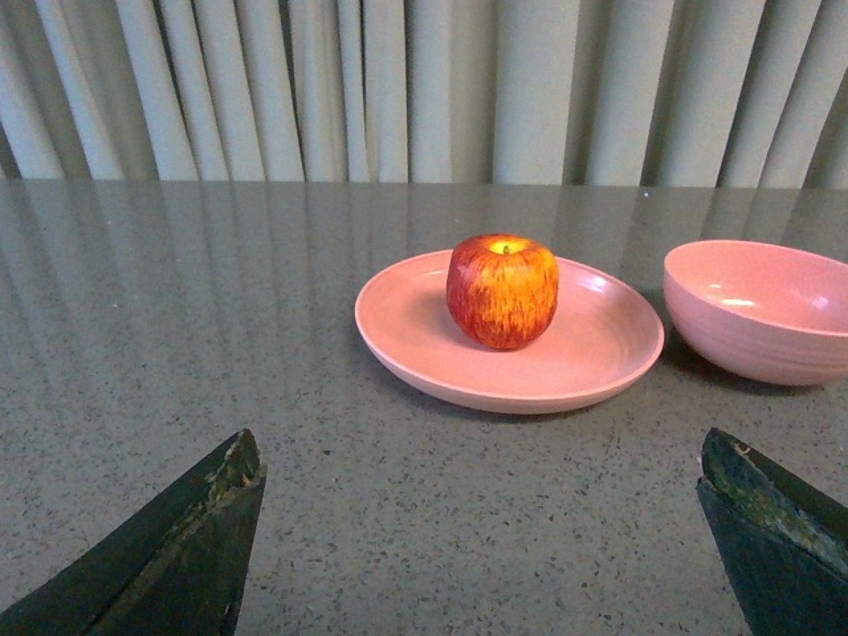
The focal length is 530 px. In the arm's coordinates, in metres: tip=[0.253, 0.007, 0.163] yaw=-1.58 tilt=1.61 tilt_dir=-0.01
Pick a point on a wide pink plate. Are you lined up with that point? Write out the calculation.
Wide pink plate: pixel (602, 341)
Where the gripper would land if lowered straight down: below the picture
Error right in the picture ≈ 0.113 m
Error up in the picture ≈ 0.225 m
Picture right, in the arm's axes = (cos(yaw), sin(yaw)) = (cos(-1.58), sin(-1.58)) = (-0.009, -1.000)
Picture up, in the arm's axes = (-sin(yaw), cos(yaw)) = (1.000, -0.009)
Move = error right × picture right + error up × picture up = 0.113 × (-0.009, -1.000) + 0.225 × (1.000, -0.009) = (0.224, -0.115) m
Target = tip + move = (0.253, 0.007) + (0.224, -0.115) = (0.477, -0.108) m
Length of the move = √(0.224² + (-0.115)²) = 0.252 m
Lined up (within 0.02 m)? 0.252 ≥ 0.02, so no
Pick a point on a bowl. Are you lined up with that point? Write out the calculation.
Bowl: pixel (785, 298)
Where the gripper would land if lowered straight down: below the picture
Error right in the picture ≈ 0.248 m
Error up in the picture ≈ 0.254 m
Picture right, in the arm's axes = (cos(yaw), sin(yaw)) = (cos(-1.58), sin(-1.58)) = (-0.009, -1.000)
Picture up, in the arm's axes = (-sin(yaw), cos(yaw)) = (1.000, -0.009)
Move = error right × picture right + error up × picture up = 0.248 × (-0.009, -1.000) + 0.254 × (1.000, -0.009) = (0.252, -0.250) m
Target = tip + move = (0.253, 0.007) + (0.252, -0.250) = (0.505, -0.243) m
Length of the move = √(0.252² + (-0.250)²) = 0.355 m
Lined up (within 0.02 m)? 0.355 ≥ 0.02, so no
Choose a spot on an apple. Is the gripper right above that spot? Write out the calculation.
Apple: pixel (501, 274)
Where the gripper would land if lowered straight down: below the picture
Error right in the picture ≈ 0.038 m
Error up in the picture ≈ 0.206 m
Picture right, in the arm's axes = (cos(yaw), sin(yaw)) = (cos(-1.58), sin(-1.58)) = (-0.009, -1.000)
Picture up, in the arm's axes = (-sin(yaw), cos(yaw)) = (1.000, -0.009)
Move = error right × picture right + error up × picture up = 0.038 × (-0.009, -1.000) + 0.206 × (1.000, -0.009) = (0.206, -0.040) m
Target = tip + move = (0.253, 0.007) + (0.206, -0.040) = (0.459, -0.033) m
Length of the move = √(0.206² + (-0.040)²) = 0.210 m
Lined up (within 0.02 m)? 0.210 ≥ 0.02, so no
